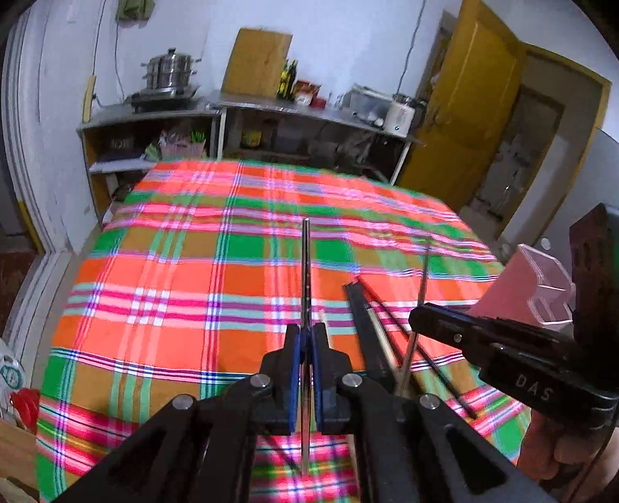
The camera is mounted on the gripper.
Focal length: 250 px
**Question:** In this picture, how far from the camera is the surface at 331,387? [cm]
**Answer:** 7.3

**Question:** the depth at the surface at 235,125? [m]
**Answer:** 1.254

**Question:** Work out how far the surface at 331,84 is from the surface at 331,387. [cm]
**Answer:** 167.4

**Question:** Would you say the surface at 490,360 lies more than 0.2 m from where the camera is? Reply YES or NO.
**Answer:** NO

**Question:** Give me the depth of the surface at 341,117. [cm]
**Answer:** 119.0

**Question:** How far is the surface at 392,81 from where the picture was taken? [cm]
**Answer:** 137.8

